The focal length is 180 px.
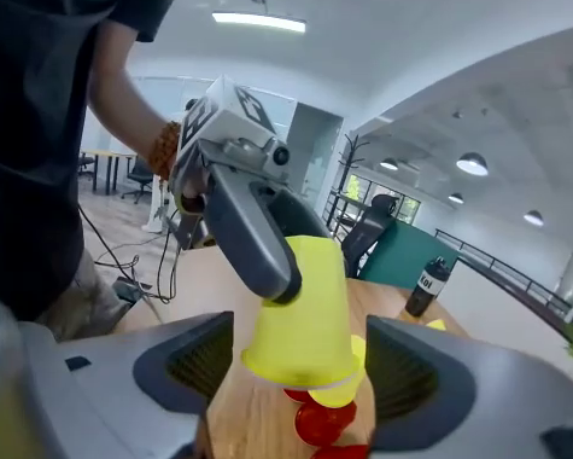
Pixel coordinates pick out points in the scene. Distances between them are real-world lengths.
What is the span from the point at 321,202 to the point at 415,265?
8.085ft

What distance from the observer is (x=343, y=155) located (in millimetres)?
2929

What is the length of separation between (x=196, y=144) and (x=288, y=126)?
10.906ft

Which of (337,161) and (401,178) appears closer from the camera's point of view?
(337,161)

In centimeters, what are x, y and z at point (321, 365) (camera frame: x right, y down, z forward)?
(1.6, 6.5, 7.4)

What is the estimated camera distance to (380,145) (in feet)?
14.749

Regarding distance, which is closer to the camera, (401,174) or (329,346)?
(329,346)

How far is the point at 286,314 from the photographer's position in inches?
3.41

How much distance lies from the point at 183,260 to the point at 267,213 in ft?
1.609

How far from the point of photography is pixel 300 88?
2.714 m

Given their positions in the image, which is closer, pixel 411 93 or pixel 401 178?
pixel 411 93

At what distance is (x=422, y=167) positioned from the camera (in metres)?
4.398

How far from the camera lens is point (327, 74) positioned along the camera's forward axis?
2548 mm

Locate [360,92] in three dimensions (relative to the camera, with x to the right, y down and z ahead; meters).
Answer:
(1.259, -2.400, 2.588)

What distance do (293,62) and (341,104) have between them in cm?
115.7

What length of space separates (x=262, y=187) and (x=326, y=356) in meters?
0.122

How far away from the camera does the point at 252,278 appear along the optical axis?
92 millimetres

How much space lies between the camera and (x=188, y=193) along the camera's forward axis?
0.139m

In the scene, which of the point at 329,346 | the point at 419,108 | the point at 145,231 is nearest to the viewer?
the point at 329,346

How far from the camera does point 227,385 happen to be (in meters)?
0.227

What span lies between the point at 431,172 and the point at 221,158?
248.19 inches

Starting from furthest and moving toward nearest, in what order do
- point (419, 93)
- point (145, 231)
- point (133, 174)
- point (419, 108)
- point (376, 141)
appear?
point (376, 141) → point (133, 174) → point (145, 231) → point (419, 108) → point (419, 93)

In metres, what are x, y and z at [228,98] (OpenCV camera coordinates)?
(-0.045, -0.099, 0.118)
